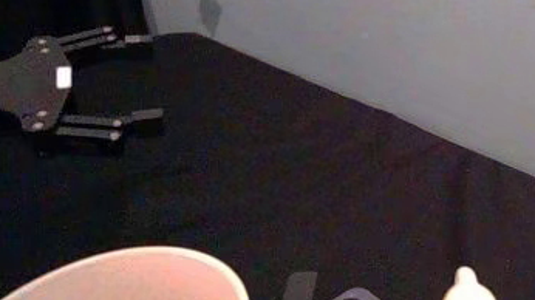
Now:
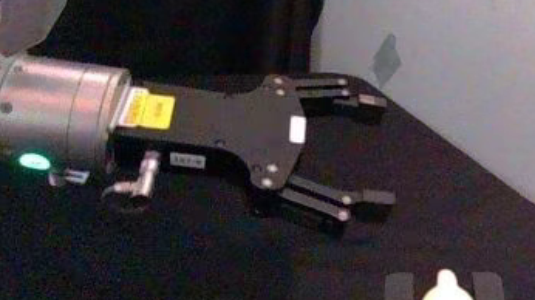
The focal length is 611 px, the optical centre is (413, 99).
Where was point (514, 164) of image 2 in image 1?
[329, 71]
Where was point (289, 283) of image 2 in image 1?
[119, 213]
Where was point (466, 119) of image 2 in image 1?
[284, 43]
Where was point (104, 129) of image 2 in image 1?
out of view
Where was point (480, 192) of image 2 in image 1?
[300, 102]
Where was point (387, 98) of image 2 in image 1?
[217, 44]
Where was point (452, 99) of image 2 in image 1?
[268, 29]
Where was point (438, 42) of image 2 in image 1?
out of view
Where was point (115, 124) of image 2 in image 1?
out of view
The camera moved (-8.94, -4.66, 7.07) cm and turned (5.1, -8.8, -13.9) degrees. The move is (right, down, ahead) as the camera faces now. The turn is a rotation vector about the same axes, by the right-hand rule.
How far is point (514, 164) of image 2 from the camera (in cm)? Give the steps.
In image 1: (329, 71)
Lens distortion: small
Corrected for the turn = (329, 71) rotated by (-5.1, 8.8, 13.9) degrees = (425, 117)
Disparity in x = 425 − 514 = -89 px
Pixels from centre = 425 − 413 = 12 px
Depth = (focal length × move right − pixels from centre × move ahead) / disparity = (611 × (-8.94) − 12 × 7.07) / (-89) = (-5462.34 − 84.84) / (-89) = -5547.18 / (-89) = 62.3 cm
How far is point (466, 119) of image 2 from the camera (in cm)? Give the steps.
In image 1: (284, 43)
Lens distortion: small
Corrected for the turn = (284, 43) rotated by (-5.1, 8.8, 13.9) degrees = (390, 80)
Disparity in x = 390 − 466 = -76 px
Pixels from centre = 390 − 413 = -23 px
Depth = (focal length × move right − pixels from centre × move ahead) / disparity = (611 × (-8.94) − (-23) × 7.07) / (-76) = (-5462.34 − (-162.61)) / (-76) = -5299.73 / (-76) = 69.7 cm
